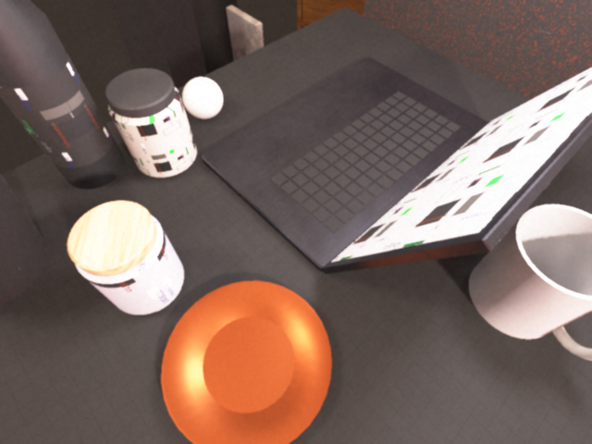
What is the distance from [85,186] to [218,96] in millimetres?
213

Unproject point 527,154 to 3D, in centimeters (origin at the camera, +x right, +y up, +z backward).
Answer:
(17.4, 5.1, -27.0)

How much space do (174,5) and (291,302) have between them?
136.0 centimetres

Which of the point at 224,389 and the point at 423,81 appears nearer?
the point at 224,389

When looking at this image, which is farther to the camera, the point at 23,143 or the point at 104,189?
the point at 23,143

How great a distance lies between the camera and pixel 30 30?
318 millimetres

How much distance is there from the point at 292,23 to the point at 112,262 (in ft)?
7.95

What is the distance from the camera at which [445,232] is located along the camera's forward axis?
23.7cm

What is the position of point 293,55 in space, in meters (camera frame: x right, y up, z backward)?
(-0.004, 0.295, -0.635)

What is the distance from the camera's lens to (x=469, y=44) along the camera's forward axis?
0.67 metres

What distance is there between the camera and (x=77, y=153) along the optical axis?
0.41m

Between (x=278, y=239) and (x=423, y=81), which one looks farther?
(x=423, y=81)

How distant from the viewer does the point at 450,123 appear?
1.698 feet

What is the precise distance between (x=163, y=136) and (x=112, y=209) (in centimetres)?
13.2

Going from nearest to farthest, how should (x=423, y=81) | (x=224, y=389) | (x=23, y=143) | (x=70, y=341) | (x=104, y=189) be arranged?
(x=224, y=389)
(x=70, y=341)
(x=104, y=189)
(x=423, y=81)
(x=23, y=143)

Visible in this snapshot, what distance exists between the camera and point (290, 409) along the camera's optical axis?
0.31 metres

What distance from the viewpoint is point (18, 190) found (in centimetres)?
46.1

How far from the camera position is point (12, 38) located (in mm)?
310

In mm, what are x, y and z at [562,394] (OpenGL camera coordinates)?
(245, -159, -331)

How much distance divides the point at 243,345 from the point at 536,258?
1.055 feet

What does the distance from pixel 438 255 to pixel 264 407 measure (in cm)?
20.8

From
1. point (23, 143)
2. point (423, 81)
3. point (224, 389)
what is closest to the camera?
point (224, 389)

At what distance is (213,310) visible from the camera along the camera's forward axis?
361 mm
